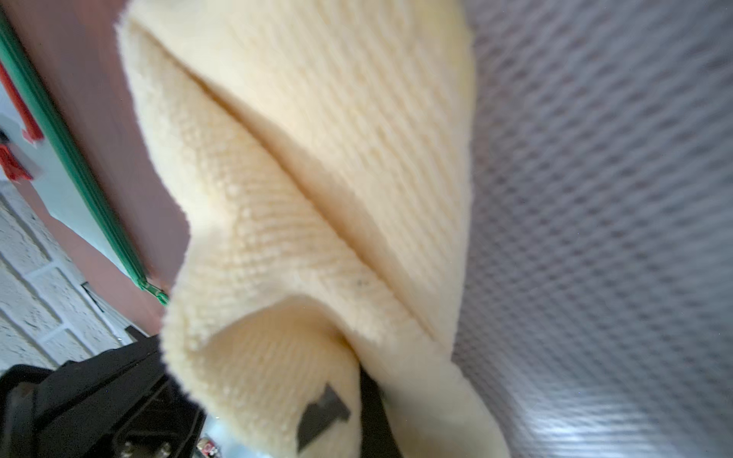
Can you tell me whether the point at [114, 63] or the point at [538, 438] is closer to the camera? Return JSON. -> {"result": "point at [538, 438]"}
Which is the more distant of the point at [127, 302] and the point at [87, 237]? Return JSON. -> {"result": "point at [127, 302]"}
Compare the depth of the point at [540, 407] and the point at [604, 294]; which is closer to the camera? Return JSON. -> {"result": "point at [604, 294]"}
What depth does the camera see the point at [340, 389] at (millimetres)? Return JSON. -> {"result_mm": 68}
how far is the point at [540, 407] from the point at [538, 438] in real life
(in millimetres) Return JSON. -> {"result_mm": 15}
